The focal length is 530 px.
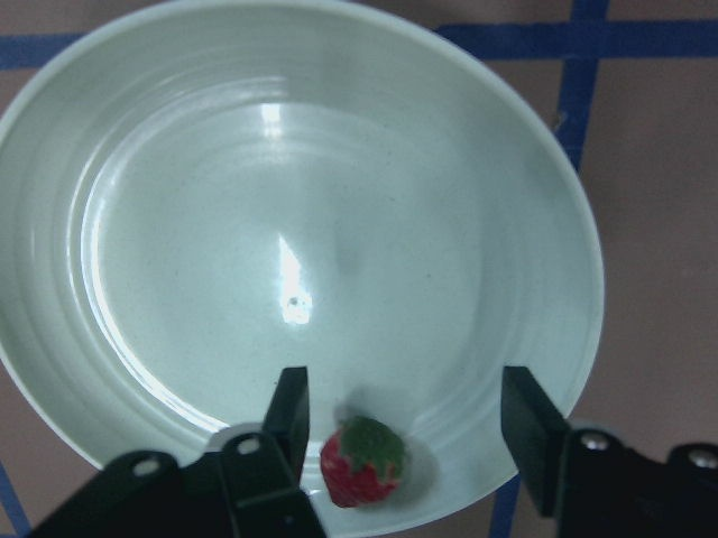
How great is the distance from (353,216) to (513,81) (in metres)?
0.063

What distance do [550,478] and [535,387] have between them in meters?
0.030

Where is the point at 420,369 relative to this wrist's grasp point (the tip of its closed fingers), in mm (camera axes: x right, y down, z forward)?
(8, 0, 39)

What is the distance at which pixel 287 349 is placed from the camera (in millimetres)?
198

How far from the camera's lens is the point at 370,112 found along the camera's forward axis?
152mm

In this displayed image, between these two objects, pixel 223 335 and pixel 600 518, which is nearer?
pixel 600 518

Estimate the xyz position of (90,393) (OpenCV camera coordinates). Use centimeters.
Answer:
(-10.4, 4.8, 19.6)

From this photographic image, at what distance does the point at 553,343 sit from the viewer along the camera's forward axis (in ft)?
0.572

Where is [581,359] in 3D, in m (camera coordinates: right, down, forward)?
(0.069, 0.030, 0.168)

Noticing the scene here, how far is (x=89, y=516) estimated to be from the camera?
0.287ft

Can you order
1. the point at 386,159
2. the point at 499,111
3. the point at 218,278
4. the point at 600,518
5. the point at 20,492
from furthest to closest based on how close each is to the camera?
the point at 20,492 > the point at 218,278 > the point at 386,159 > the point at 499,111 > the point at 600,518

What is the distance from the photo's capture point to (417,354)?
19.5 centimetres

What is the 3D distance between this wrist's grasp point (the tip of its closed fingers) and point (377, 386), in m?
0.045

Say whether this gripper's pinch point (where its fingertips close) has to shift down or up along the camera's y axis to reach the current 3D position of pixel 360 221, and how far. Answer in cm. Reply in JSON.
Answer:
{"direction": "up", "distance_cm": 5.4}

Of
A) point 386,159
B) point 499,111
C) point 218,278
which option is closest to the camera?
point 499,111

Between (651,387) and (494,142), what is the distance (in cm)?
12.5

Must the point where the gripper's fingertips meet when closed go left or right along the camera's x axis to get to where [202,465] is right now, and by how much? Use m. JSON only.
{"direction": "left", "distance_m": 0.046}

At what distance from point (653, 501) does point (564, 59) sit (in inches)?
4.61

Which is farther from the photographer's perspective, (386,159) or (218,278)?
(218,278)

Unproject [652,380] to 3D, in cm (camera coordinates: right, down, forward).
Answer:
(11.0, 4.4, 20.2)

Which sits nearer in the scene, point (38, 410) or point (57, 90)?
point (57, 90)

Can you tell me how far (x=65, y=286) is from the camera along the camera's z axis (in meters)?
0.180

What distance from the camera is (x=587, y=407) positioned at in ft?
0.689

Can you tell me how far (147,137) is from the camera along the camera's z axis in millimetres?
159

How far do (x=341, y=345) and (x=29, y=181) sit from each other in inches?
4.48

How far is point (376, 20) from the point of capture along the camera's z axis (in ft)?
0.414

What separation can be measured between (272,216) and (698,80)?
135mm
